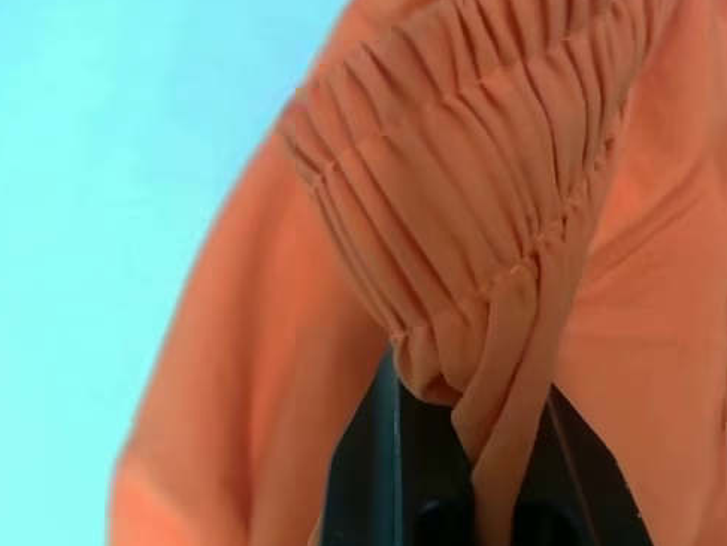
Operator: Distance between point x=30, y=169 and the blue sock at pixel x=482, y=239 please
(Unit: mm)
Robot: I don't see a blue sock.
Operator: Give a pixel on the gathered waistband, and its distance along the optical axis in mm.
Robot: x=481, y=169, 62 mm
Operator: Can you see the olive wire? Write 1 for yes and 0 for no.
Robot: 0
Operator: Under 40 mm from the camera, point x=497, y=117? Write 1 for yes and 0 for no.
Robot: 0
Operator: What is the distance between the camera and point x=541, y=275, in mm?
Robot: 61 mm
